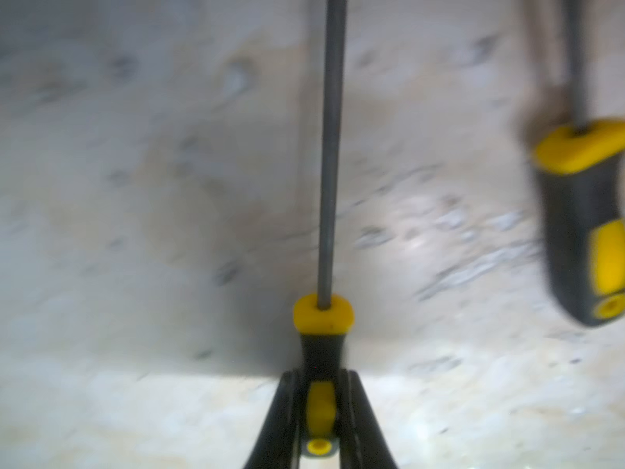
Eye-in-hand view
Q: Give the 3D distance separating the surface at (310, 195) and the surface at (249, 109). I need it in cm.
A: 2.4 centimeters.
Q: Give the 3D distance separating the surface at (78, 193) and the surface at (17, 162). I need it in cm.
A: 1.4 centimeters.
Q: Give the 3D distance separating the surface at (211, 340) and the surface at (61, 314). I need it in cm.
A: 4.7 centimeters.
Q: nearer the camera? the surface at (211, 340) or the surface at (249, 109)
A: The surface at (249, 109).
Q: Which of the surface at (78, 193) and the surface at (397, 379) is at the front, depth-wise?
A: The surface at (78, 193).
